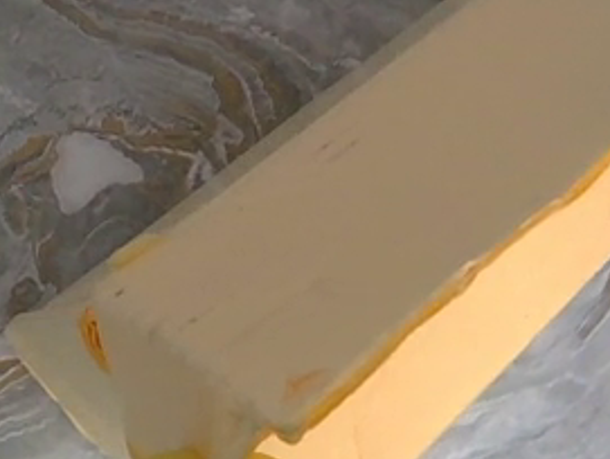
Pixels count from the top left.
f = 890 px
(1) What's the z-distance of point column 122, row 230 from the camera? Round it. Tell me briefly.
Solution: Roughly 0.21 meters from the viewpoint.
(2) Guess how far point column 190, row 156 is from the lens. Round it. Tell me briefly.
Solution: 0.22 meters.
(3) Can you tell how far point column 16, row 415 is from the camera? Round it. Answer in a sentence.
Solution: The depth is 0.20 meters.
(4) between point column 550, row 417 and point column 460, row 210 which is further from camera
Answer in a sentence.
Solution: Point column 550, row 417 is further away.
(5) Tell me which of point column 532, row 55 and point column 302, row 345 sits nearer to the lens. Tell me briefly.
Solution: Looks like point column 302, row 345.
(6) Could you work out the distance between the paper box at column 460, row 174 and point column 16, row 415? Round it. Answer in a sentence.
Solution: I get 0.14 meters.
